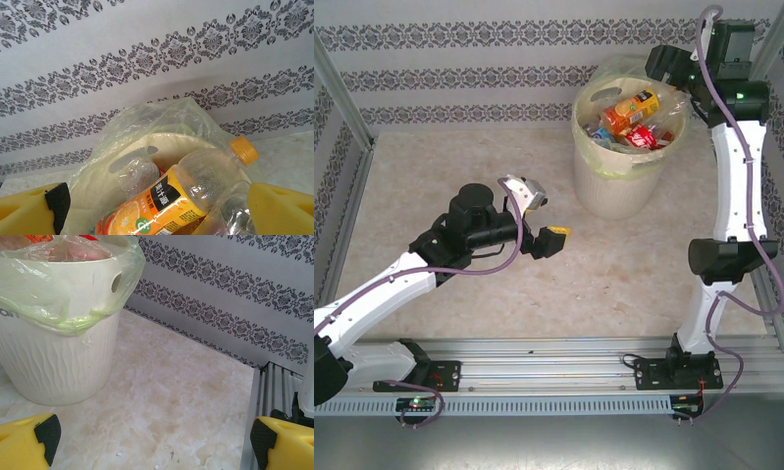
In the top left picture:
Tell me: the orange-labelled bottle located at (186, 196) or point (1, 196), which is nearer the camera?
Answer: The orange-labelled bottle located at (186, 196).
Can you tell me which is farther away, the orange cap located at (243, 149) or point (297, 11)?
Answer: Point (297, 11).
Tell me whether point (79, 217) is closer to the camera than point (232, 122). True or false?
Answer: True.
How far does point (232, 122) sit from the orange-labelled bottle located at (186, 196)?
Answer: About 337 millimetres.
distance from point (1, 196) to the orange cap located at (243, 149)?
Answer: About 916 millimetres.
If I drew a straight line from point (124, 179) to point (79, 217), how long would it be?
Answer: About 86 millimetres.
